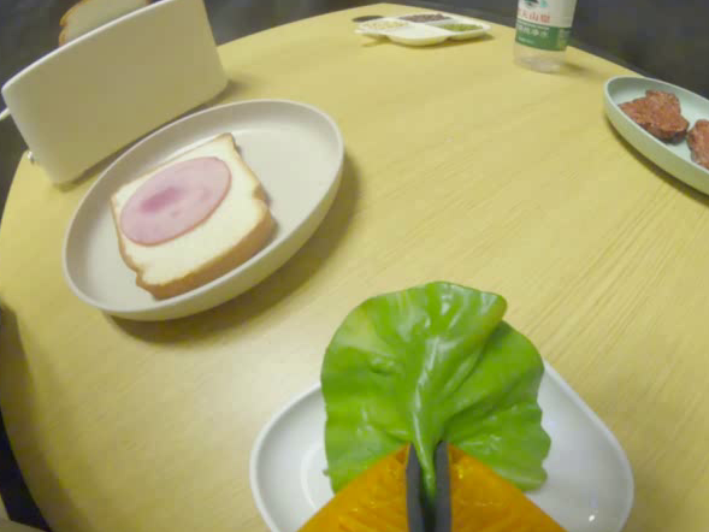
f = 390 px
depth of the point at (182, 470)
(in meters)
0.161m
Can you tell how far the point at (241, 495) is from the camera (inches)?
5.9in
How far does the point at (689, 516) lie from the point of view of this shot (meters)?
0.094m
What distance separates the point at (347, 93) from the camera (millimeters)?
366mm
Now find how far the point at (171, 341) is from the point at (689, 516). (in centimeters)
29.5cm
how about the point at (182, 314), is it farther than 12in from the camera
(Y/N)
N
